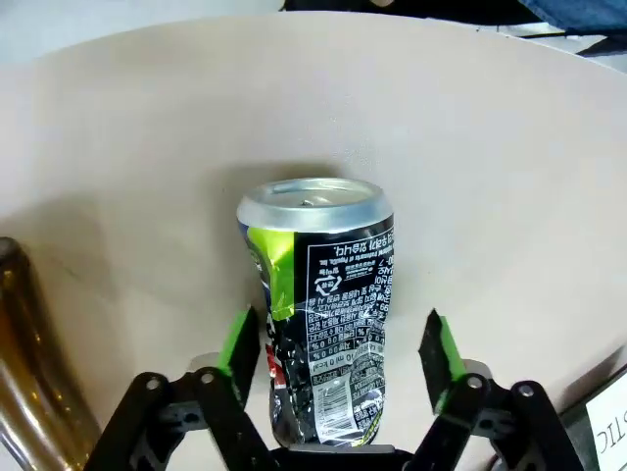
Which is farther from the spot the photo was taken from, point column 144, row 445 or point column 284, row 414?
(a) point column 284, row 414 (b) point column 144, row 445
a

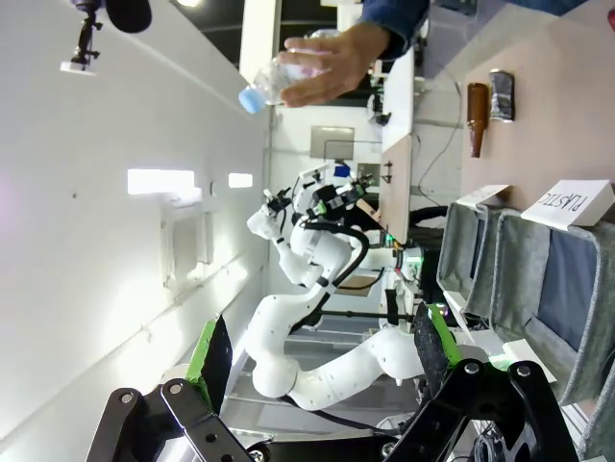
Which is farther from the spot the photo was taken from, point column 240, row 188 or point column 387, row 258?
(a) point column 240, row 188 (b) point column 387, row 258
a

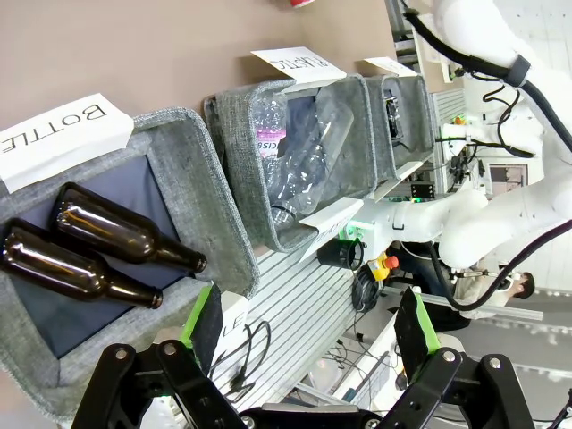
Which is farther from the spot the photo was taken from, point column 23, row 299 or point column 143, row 386?
(a) point column 143, row 386 (b) point column 23, row 299
b

